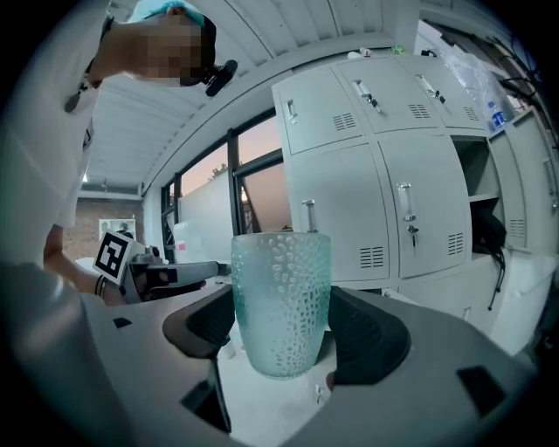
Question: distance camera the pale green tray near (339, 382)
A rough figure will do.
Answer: I can't tell, because I don't see any pale green tray.

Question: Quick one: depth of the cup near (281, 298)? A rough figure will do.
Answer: The cup near (281, 298) lies at roughly 6 cm from the camera.

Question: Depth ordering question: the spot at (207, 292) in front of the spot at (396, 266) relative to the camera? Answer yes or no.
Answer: Yes

